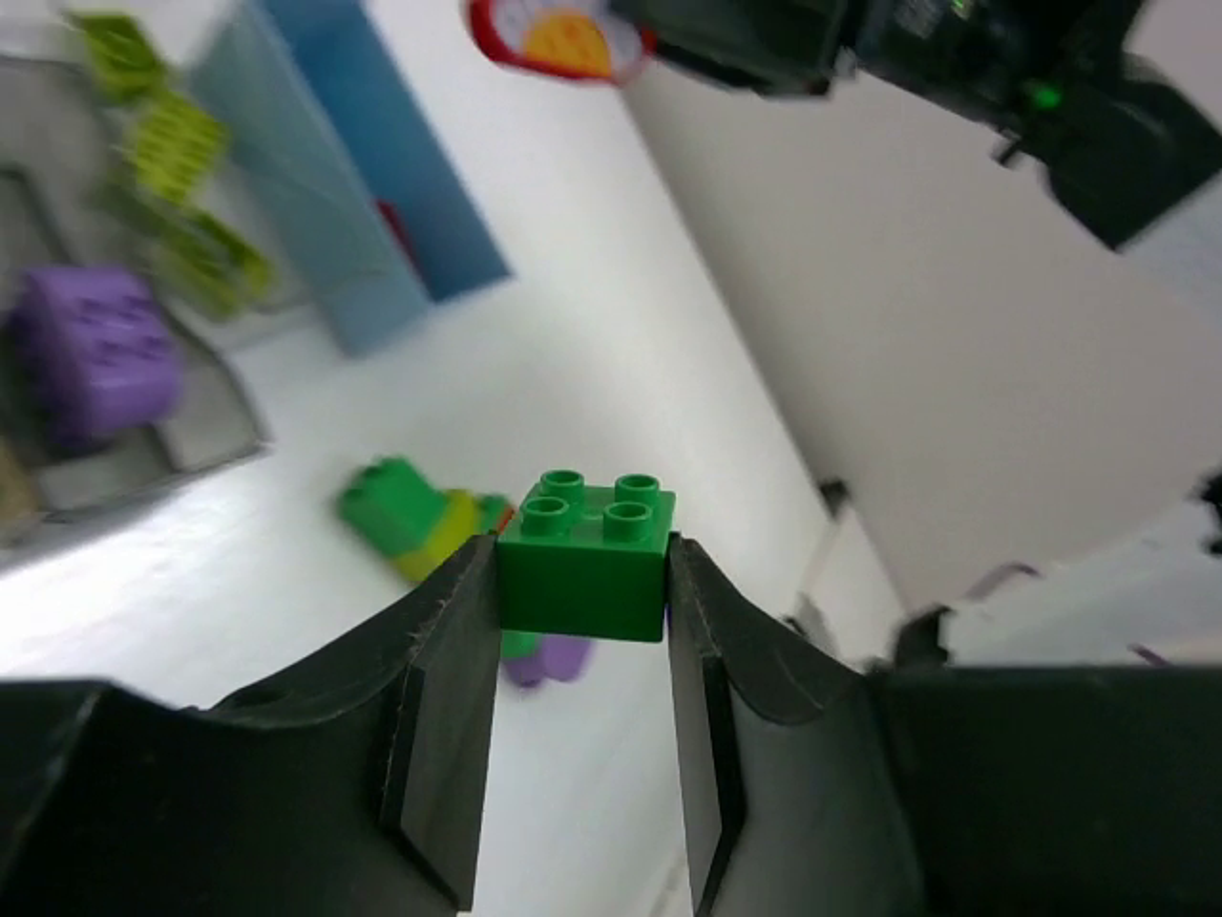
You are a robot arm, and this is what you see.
<question>distance from camera to the purple brick @ x=90, y=335?
a. 0.26 metres
b. 0.13 metres</question>
<answer>a</answer>
<question>From this photo, how wide is the purple brick @ x=90, y=335?
a. 0.11 metres
b. 0.06 metres</question>
<answer>b</answer>
